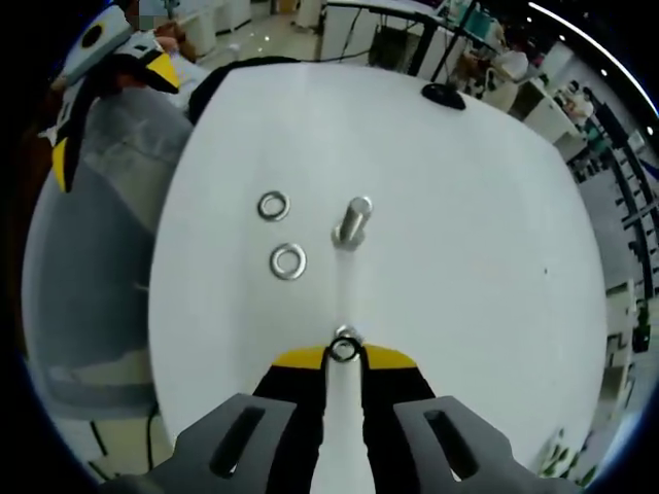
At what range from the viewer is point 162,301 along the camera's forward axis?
178mm

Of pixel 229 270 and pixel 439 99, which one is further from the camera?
pixel 439 99

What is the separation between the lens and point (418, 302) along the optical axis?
21.0cm

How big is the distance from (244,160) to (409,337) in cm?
27.8

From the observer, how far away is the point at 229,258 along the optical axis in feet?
0.663

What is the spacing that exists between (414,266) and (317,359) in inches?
6.46

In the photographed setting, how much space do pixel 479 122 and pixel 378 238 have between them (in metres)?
0.400

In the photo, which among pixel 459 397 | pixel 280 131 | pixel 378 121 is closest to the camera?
pixel 459 397

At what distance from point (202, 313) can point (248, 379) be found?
0.259 ft

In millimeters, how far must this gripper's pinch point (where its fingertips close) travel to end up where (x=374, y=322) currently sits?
81

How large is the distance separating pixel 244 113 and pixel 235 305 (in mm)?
282

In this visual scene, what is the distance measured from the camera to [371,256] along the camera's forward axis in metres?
0.219

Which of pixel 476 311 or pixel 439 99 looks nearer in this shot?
pixel 476 311

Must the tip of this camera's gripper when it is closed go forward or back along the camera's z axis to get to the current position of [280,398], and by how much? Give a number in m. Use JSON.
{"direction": "back", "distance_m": 0.064}

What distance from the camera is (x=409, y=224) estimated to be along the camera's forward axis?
0.775ft

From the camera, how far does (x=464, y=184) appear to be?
0.270 meters

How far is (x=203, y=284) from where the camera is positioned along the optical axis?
19.1cm

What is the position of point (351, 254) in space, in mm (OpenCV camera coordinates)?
(15, 3, 218)

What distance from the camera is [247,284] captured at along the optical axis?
0.197 metres

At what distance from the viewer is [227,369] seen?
0.168 meters

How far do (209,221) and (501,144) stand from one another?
0.556 metres

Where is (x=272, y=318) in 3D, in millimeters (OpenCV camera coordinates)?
(-60, 62, 190)

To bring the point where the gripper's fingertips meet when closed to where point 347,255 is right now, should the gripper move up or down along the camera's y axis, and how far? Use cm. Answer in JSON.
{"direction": "up", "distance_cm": 5.7}

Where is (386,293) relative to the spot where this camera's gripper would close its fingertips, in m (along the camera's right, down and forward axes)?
(0.045, -0.020, 0.084)

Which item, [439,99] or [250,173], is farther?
[439,99]

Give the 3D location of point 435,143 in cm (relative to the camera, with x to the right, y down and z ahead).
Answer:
(15.4, -17.0, 28.9)

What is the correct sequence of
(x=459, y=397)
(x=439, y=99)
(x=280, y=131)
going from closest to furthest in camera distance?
(x=459, y=397) < (x=280, y=131) < (x=439, y=99)
